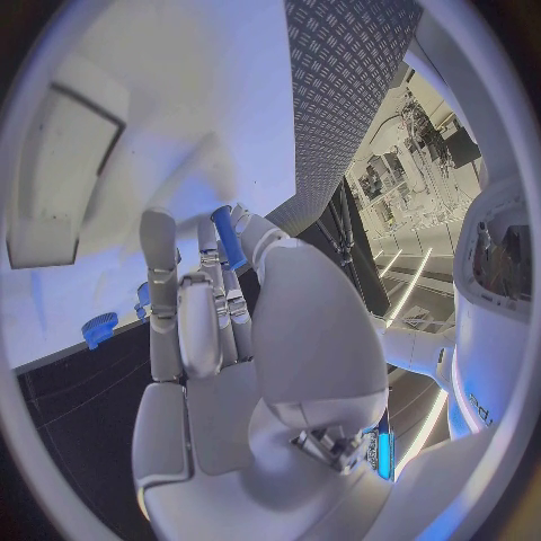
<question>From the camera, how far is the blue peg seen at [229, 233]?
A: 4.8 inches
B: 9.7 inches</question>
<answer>A</answer>
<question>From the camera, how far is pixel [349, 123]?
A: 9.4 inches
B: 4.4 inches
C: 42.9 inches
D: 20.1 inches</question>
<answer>B</answer>
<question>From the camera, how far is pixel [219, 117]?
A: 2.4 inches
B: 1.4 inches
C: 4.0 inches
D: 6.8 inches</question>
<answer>A</answer>
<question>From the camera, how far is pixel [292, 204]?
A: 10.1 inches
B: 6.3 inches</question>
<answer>A</answer>
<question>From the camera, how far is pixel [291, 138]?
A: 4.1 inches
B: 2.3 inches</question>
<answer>A</answer>
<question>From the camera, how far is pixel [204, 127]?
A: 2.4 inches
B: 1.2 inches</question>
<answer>A</answer>
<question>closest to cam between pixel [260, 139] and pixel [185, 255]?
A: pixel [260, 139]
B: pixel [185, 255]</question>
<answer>A</answer>
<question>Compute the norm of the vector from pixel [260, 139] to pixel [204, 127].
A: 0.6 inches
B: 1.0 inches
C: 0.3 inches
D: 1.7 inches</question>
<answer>D</answer>
